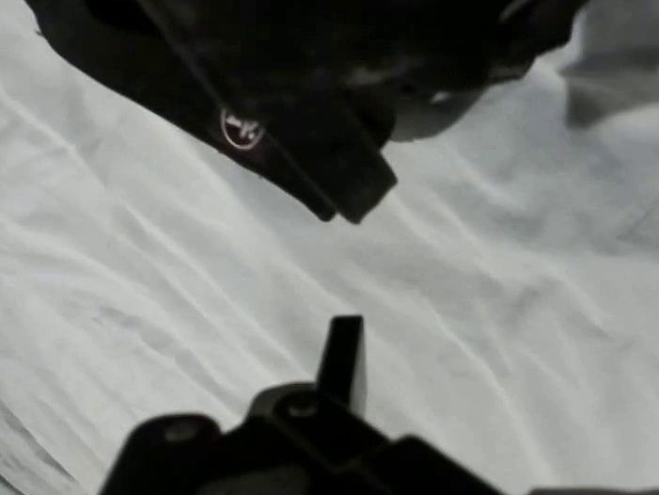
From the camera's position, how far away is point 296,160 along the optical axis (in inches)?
6.10

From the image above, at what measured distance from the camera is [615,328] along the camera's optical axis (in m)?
0.239

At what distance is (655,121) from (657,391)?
10.7cm

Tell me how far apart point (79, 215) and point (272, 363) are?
0.514 ft

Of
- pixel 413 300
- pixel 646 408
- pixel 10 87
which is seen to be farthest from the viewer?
pixel 10 87

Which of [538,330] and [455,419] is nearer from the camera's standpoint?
[538,330]

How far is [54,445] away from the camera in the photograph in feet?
2.890

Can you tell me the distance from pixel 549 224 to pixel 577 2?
4.09 inches

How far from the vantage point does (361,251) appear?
309 millimetres

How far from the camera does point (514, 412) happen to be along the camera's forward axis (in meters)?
0.301

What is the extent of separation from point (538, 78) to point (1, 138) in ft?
1.222

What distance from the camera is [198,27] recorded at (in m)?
0.117

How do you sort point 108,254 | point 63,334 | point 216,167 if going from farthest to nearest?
point 63,334 → point 108,254 → point 216,167

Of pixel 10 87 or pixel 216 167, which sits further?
pixel 10 87

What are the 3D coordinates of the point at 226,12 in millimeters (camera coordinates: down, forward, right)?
(-37, 115, -16)

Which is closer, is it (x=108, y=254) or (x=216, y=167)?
(x=216, y=167)

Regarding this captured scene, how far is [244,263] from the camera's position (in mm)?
375

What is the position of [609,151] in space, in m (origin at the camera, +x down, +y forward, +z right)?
(-0.030, 0.204, 0.086)

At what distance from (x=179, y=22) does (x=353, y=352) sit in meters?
0.066

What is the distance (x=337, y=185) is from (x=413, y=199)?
0.348ft

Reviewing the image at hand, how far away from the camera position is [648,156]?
19.7cm

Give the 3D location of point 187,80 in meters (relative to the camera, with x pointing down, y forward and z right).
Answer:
(-0.056, 0.242, -0.046)

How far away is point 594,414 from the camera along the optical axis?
10.59 inches
